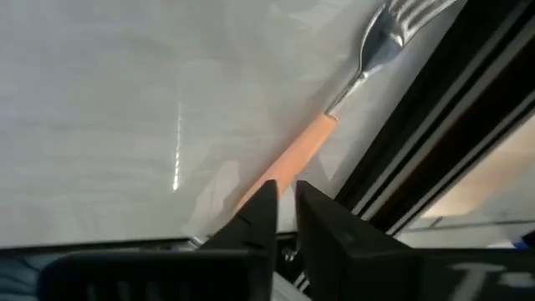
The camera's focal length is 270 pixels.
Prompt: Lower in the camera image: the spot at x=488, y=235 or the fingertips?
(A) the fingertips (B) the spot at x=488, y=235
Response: (B)

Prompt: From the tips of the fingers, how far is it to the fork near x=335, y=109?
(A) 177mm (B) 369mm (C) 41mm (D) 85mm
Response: (C)

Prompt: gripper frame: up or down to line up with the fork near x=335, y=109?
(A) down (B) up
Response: (B)

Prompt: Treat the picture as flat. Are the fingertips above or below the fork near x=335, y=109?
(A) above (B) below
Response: (B)

